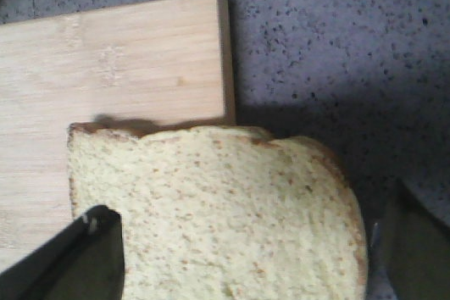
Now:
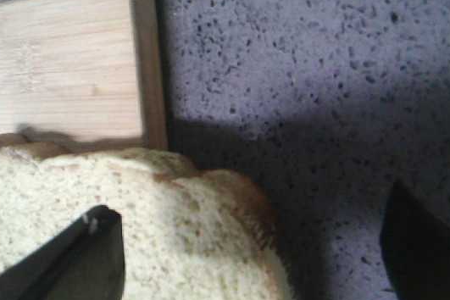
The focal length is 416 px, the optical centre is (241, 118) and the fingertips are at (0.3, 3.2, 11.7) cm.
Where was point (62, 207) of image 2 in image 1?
[159, 175]
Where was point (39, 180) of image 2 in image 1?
[137, 154]
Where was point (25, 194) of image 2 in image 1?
[119, 168]
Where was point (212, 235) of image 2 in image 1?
[303, 182]
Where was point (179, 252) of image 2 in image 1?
[272, 199]
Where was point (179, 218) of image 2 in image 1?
[274, 171]
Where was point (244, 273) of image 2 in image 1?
[330, 208]
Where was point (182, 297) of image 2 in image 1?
[274, 236]
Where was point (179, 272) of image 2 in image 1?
[272, 216]
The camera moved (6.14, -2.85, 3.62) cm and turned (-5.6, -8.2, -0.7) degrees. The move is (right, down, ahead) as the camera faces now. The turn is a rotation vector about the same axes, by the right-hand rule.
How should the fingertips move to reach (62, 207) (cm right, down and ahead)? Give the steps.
Match in image 1: (159, 175)
Lens distortion: small
Without the rotation = (159, 175) rotated by (5.6, 8.2, 0.7) degrees = (220, 133)
Parallax in x = 220 - 62 = 158 px
Pixels from centre = 220 - 241 = -21 px
Depth = (focal length * move right - pixels from centre * move ahead) / parallax = (416 * 6.14 - (-21) * 3.62) / 158 = (2554.24 - (-76.02)) / 158 = 2630.26 / 158 = 16.6 cm
Right of the camera = (x - centre x) * depth / focal length = (62 - 241) * 16.6 / 416 = -7.1 cm
Down from the camera = (y - centre y) * depth / focal length = (207 - 118) * 16.6 / 416 = 3.6 cm
Offset = (right, down, depth) - fingertips = (-7.1, 3.6, 16.6) - (0.3, 3.2, 11.7) = (-7.4, 0.4, 4.9) cm
Would the fingertips close on that exact spot? no
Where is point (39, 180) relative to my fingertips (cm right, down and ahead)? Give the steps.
Match in image 1: (137, 154)
Lens distortion: small
Without the rotation = (137, 154) rotated by (5.6, 8.2, 0.7) degrees = (199, 112)
Parallax in x = 199 - 39 = 160 px
Pixels from centre = 199 - 241 = -42 px
Depth = (focal length * move right - pixels from centre * move ahead) / parallax = (416 * 6.14 - (-42) * 3.62) / 160 = (2554.24 - (-152.04)) / 160 = 2706.28 / 160 = 16.9 cm
Right of the camera = (x - centre x) * depth / focal length = (39 - 241) * 16.9 / 416 = -8.2 cm
Down from the camera = (y - centre y) * depth / focal length = (180 - 118) * 16.9 / 416 = 2.5 cm
Offset = (right, down, depth) - fingertips = (-8.2, 2.5, 16.9) - (0.3, 3.2, 11.7) = (-8.5, -0.7, 5.2) cm
Would the fingertips close on that exact spot? no
